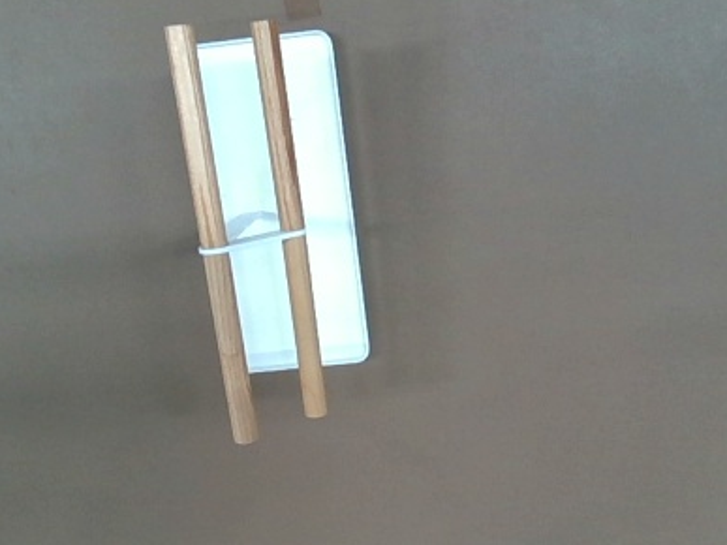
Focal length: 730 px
The image puts the point at 265,374 at a depth of 0.560 meters.
Looking through the camera, the point at 500,495 is about 0.576 meters away.
In camera coordinates, the point at 79,117 has a depth of 0.525 meters.
From the viewpoint of this photo, the point at 79,410 is 0.572 meters away.
